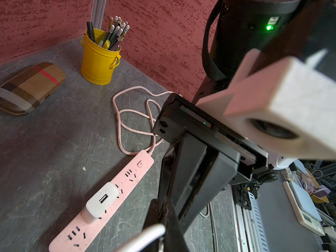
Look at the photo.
The distance between the lens and the white charger seen at <102, 199> is 21 cm.
Tip to tip, the plaid case seen at <28, 87> measures about 16 cm.
The estimated distance from the plaid case seen at <28, 87> to the white charger seen at <102, 199> is 28 cm.
